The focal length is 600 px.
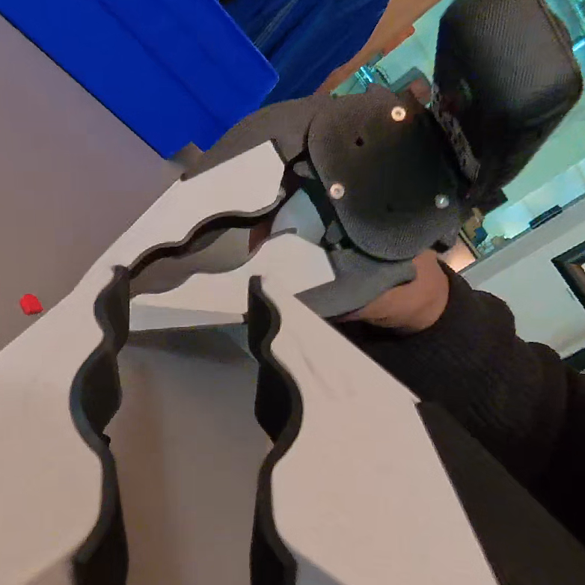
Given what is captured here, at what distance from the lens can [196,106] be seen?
0.42m

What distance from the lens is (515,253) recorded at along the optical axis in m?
3.17

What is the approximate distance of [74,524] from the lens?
0.07m

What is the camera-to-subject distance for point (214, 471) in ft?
0.87

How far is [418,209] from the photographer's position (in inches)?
10.02

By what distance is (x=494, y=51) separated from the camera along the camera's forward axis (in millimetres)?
181
